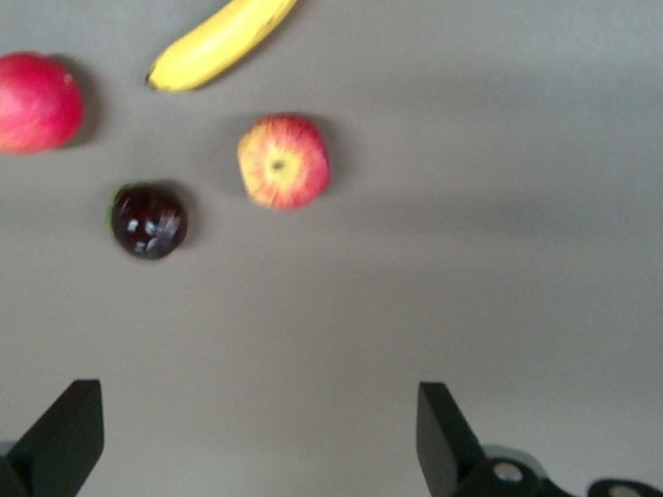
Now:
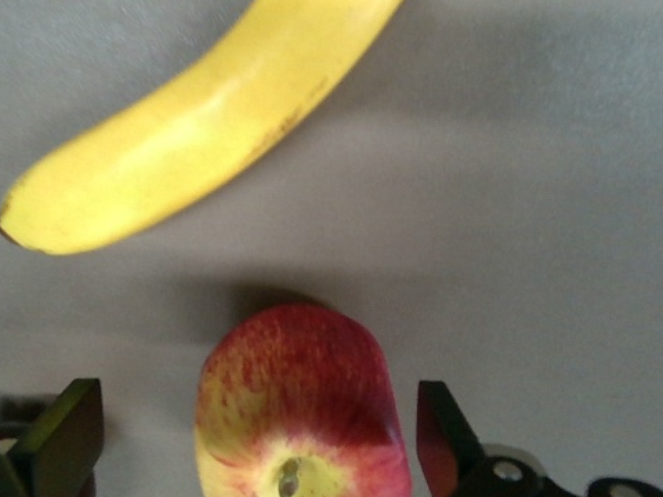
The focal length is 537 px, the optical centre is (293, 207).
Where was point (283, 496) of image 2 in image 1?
[275, 169]
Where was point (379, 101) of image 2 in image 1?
[312, 18]
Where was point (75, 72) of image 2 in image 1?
[176, 14]
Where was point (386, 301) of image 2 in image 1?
[324, 116]
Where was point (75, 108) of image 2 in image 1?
[176, 30]
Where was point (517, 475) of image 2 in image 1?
on the gripper
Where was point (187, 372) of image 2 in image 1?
[231, 161]
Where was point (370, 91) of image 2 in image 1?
[308, 14]
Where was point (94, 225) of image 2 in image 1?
[193, 72]
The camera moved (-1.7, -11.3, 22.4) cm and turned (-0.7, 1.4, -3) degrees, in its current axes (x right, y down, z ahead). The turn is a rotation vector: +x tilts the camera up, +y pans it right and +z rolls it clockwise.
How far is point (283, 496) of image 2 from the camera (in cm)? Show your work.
Match in image 1: (275, 169)
Lens distortion: small
Without the rotation = (275, 169) rotated by (0.7, -1.4, 3) degrees = (264, 161)
Disparity in y = 161 - 496 = -335 px
Pixels from centre = 161 - 207 = -46 px
Depth = (focal length * move down - pixels from centre * move ahead) / disparity = (537 * (-11.3) - (-46) * 22.4) / (-335) = (-6068.1 - (-1030.4)) / (-335) = -5037.7 / (-335) = 15.0 cm
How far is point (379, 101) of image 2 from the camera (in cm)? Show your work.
Match in image 1: (312, 18)
Lens distortion: small
Without the rotation = (312, 18) rotated by (0.7, -1.4, 3) degrees = (309, 12)
Disparity in y = 12 - 101 = -89 px
Pixels from centre = 12 - 207 = -195 px
Depth = (focal length * move down - pixels from centre * move ahead) / disparity = (537 * (-11.3) - (-195) * 22.4) / (-89) = (-6068.1 - (-4368)) / (-89) = -1700.1 / (-89) = 19.1 cm
